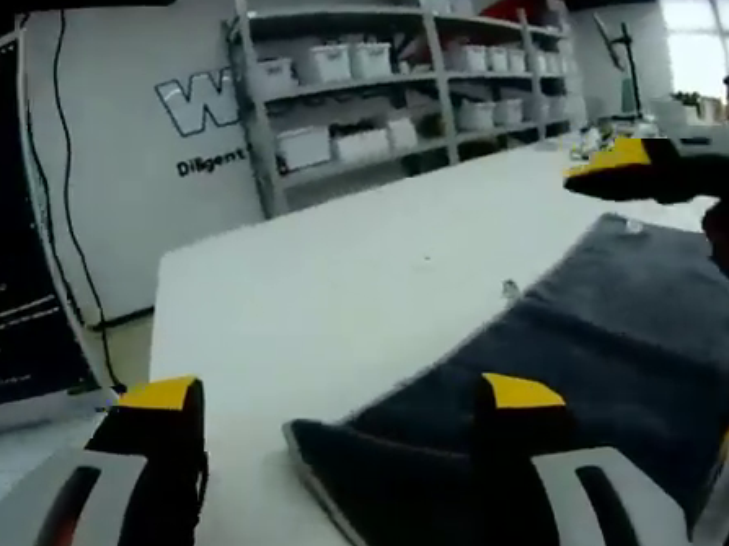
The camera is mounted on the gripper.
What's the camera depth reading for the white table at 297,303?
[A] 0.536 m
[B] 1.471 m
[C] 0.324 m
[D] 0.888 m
[A] 0.536 m
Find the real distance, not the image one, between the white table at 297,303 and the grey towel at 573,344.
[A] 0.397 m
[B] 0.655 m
[A] 0.397 m
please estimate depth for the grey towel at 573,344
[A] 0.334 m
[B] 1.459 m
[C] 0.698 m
[A] 0.334 m
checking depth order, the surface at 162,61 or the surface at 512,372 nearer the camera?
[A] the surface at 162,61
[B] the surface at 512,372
[B] the surface at 512,372
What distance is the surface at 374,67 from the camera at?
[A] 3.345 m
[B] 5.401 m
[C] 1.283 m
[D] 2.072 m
[D] 2.072 m
